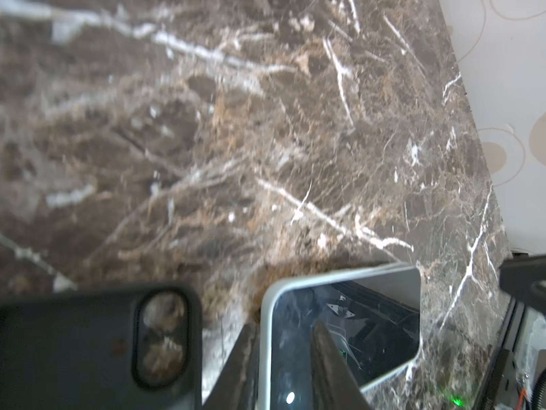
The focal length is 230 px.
I'd like to know which is nearer the camera: the surface at [22, 341] or the surface at [461, 264].
The surface at [22, 341].
What's the range from the camera to the surface at [354, 368]?
148 millimetres.
For this image, determine the depth of the surface at [221, 290].
123 millimetres.
Which of the two, the surface at [309, 198] or the surface at [485, 73], is further from the camera?
The surface at [485, 73].
i need the depth for the surface at [359, 314]
153 millimetres.
